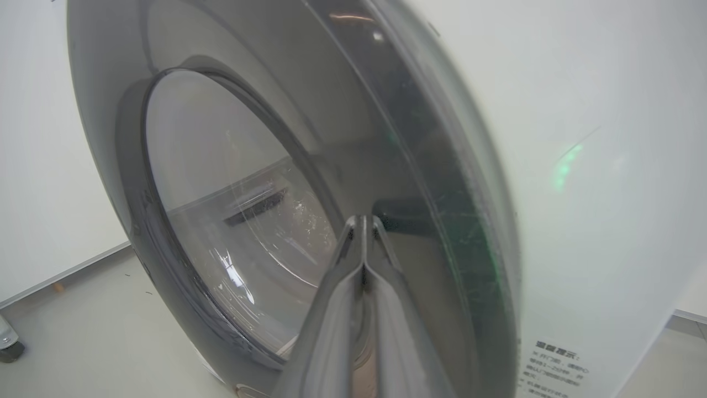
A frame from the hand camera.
Q1. Tell me the distance from the camera to point (67,181).
A. 51 inches B. 30 inches
A1. B

Q2. Is the gap between the camera and point (51,69) smaller than 10 inches?
A. Yes B. No
A2. B

Q3. what depth is point (194,365) at
A. 23 inches B. 15 inches
A3. A

Q4. Which of these is closer to the viewer: point (59,280) or point (168,329)?
A. point (59,280) B. point (168,329)
A4. B

Q5. Tell me if point (77,136) is nearer to the camera than 60 inches.
A. Yes B. No
A5. A

